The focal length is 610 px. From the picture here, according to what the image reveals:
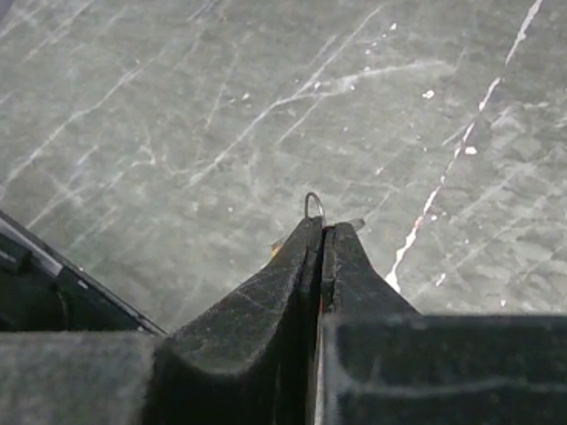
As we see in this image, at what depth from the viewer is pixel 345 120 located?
0.507m

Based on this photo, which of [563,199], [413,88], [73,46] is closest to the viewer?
[563,199]

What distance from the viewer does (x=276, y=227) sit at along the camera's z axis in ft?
1.694

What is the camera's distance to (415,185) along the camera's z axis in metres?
0.477

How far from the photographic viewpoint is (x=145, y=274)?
0.557m

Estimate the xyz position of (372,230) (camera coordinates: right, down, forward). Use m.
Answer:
(0.071, 0.014, 0.485)

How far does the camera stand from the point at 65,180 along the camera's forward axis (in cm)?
60.6

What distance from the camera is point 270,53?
54.4 centimetres

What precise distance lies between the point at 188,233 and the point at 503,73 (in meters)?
0.299

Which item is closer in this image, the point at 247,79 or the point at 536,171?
the point at 536,171

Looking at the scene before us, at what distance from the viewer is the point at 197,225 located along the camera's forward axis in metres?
0.544

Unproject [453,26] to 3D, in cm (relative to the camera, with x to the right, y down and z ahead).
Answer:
(14.2, -15.5, 48.4)

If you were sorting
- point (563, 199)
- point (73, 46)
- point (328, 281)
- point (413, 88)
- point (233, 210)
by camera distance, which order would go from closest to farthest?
point (328, 281) → point (563, 199) → point (413, 88) → point (233, 210) → point (73, 46)

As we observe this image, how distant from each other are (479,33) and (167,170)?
0.301 metres

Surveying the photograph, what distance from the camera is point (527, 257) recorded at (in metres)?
0.437

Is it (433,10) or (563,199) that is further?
(433,10)

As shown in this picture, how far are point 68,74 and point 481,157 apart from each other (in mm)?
418

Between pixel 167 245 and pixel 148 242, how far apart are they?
0.75 inches

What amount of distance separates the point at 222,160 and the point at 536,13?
0.967ft

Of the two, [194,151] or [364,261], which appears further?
[194,151]

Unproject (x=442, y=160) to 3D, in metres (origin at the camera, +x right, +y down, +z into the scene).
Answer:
(0.127, -0.041, 0.471)

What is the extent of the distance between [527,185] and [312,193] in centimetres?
17.4

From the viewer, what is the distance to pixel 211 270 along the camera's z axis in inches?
20.98
